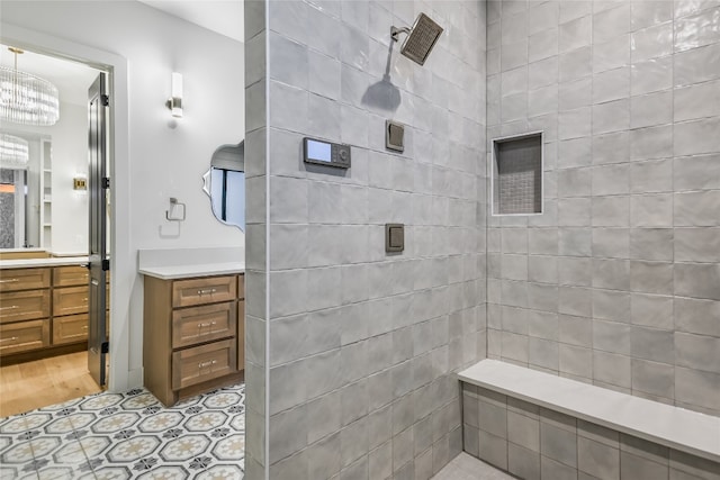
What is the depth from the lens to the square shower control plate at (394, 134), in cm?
153.0
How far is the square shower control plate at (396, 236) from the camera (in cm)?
153.9
